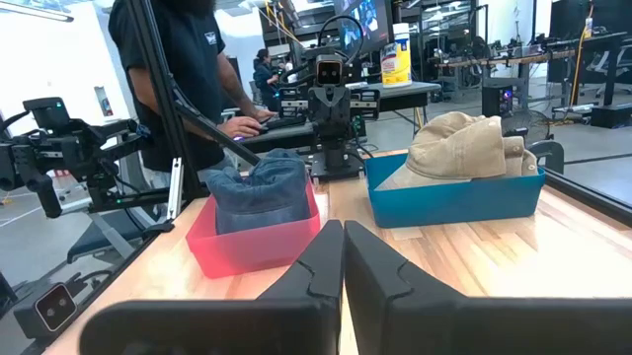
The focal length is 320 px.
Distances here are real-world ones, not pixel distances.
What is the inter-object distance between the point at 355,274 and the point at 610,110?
4827 millimetres

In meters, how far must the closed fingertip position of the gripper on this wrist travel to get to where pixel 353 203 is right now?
0.510

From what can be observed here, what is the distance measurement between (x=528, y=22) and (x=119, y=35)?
5376 millimetres

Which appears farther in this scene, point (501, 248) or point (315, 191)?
point (315, 191)

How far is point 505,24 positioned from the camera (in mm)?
4590

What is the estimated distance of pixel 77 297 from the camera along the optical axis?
1.498 ft

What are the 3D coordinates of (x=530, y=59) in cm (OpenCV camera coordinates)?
(294.4, -162.3, 427.2)

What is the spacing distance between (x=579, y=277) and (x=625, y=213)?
16.4cm

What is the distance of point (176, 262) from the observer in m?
0.507

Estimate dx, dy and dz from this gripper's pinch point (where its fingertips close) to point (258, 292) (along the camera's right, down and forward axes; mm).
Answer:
(-80, 124, 294)

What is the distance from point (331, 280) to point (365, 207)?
53.5cm

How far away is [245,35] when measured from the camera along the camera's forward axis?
473.5 cm

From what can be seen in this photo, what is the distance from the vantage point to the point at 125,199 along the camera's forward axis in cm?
81.5

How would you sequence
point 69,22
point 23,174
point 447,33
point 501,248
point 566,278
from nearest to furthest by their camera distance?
point 566,278, point 501,248, point 23,174, point 69,22, point 447,33

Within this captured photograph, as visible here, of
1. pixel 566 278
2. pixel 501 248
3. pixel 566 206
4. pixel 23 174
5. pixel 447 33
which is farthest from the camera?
pixel 447 33

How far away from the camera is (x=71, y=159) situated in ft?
2.277

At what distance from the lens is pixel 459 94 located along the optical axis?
5.277m

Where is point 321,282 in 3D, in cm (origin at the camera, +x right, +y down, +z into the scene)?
(0.2, 2.1, 6.4)

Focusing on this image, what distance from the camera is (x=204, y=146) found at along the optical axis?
2.749ft

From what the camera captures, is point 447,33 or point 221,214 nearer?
point 221,214

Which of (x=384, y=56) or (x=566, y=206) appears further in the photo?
(x=384, y=56)

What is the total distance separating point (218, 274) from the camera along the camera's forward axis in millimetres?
444

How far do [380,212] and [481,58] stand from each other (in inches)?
201.35

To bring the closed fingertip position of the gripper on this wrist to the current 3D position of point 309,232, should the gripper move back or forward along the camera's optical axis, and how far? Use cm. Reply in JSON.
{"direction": "forward", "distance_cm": 32.0}

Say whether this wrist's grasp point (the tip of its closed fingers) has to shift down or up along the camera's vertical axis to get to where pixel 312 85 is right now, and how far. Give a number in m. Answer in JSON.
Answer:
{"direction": "up", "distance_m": 0.208}

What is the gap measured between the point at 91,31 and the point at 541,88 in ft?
21.165

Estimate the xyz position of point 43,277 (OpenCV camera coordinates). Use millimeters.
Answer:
(-1971, 719, 2318)
